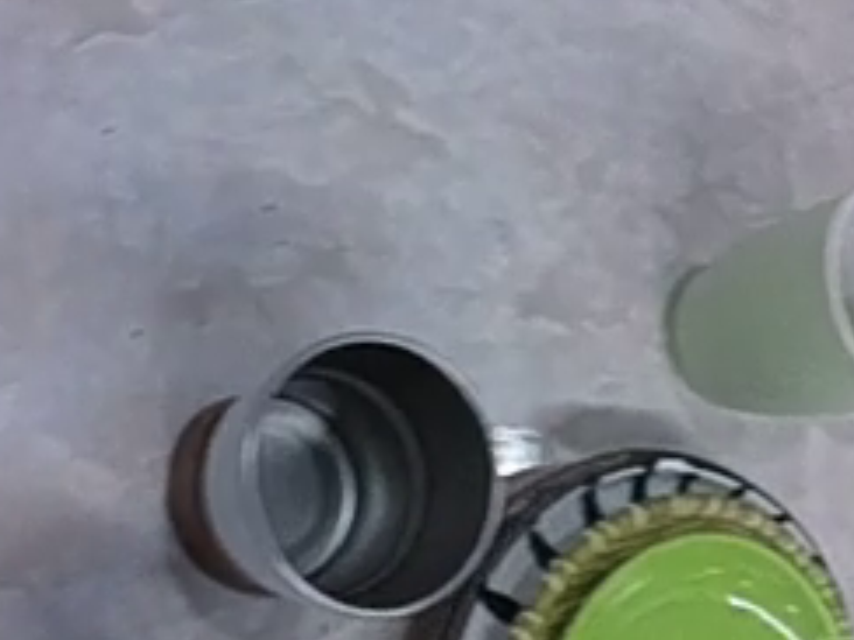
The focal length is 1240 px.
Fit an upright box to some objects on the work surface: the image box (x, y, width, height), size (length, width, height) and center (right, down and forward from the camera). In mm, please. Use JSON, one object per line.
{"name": "stainless steel mug", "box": [168, 336, 332, 283], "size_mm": [78, 76, 75], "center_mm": [-34, 50, 371]}

